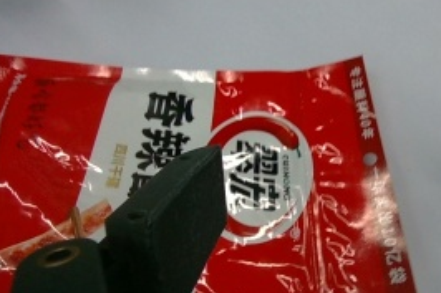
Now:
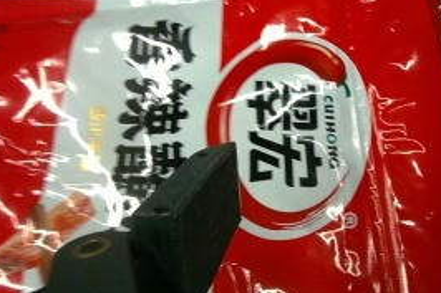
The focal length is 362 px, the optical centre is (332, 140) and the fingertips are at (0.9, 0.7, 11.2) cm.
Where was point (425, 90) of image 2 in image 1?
[348, 160]
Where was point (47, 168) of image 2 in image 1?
[80, 183]
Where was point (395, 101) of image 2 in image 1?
[329, 164]
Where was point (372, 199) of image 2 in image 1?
[310, 222]
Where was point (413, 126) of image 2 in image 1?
[340, 181]
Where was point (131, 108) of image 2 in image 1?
[145, 148]
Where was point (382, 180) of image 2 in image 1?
[318, 211]
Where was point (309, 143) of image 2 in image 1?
[271, 183]
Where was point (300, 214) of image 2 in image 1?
[262, 228]
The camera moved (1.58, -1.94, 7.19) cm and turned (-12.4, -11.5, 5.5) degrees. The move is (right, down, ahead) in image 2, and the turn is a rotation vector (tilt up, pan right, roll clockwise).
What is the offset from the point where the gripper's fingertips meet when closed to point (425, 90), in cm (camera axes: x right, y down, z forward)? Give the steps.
Same point in image 1: (348, 160)
Lens distortion: small, but the point shifts too little to triangulate reliably
Estimated depth ~ 12.9 cm
Right of the camera = (x - centre x) * depth / focal length = (425 - 332) * 12.9 / 362 = 3.3 cm
Down from the camera = (y - centre y) * depth / focal length = (90 - 140) * 12.9 / 362 = -1.8 cm
From the fingertips = (right, down, depth) - fingertips = (3.3, -1.8, 12.9) - (0.9, 0.7, 11.2) = (2.4, -2.5, 1.7) cm
Would the fingertips close on that exact spot? no
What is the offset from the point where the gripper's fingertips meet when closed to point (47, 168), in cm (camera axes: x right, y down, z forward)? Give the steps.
Same point in image 1: (80, 183)
Lens distortion: small
Corrected for the turn = (80, 183) rotated by (12.4, 11.5, -5.5) degrees = (178, 122)
Shift in x = 178 - 47 = 131 px
Pixels from centre = 178 - 332 = -154 px
Depth = (focal length * move right - pixels from centre * move ahead) / shift = (362 * 1.58 - (-154) * 7.19) / 131 = (571.96 - (-1107.26)) / 131 = 1679.22 / 131 = 12.8 cm
Right of the camera = (x - centre x) * depth / focal length = (47 - 332) * 12.8 / 362 = -10.1 cm
Down from the camera = (y - centre y) * depth / focal length = (168 - 140) * 12.8 / 362 = 1.0 cm
From the fingertips = (right, down, depth) - fingertips = (-10.1, 1.0, 12.8) - (0.9, 0.7, 11.2) = (-11.0, 0.3, 1.6) cm
Would the fingertips close on that exact spot? no
